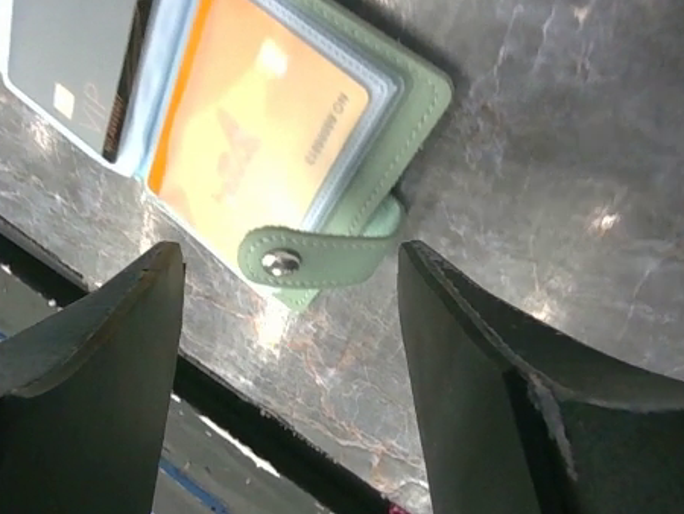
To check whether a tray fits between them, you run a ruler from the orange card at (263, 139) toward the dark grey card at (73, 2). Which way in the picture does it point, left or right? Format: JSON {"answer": "left"}
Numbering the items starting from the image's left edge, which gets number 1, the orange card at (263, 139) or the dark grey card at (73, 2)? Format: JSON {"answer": "the dark grey card"}
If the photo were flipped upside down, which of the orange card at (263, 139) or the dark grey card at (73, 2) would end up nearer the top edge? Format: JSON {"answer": "the orange card"}
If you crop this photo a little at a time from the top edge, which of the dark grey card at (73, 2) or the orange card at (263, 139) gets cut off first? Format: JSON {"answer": "the dark grey card"}
